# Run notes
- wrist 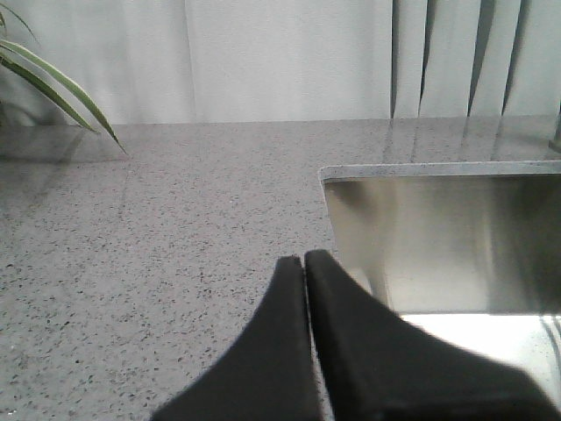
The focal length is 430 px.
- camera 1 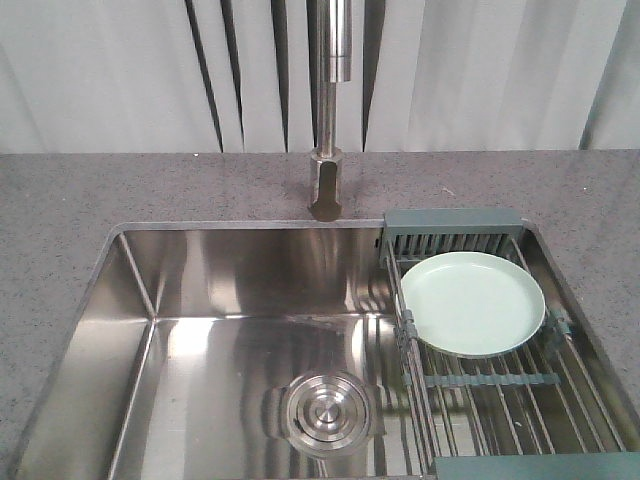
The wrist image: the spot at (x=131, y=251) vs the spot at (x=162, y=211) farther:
The spot at (x=162, y=211)
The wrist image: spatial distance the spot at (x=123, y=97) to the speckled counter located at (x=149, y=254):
0.333 m
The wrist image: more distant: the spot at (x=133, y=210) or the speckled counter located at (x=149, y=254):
The spot at (x=133, y=210)
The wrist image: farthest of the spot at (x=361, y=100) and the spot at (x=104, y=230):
The spot at (x=361, y=100)
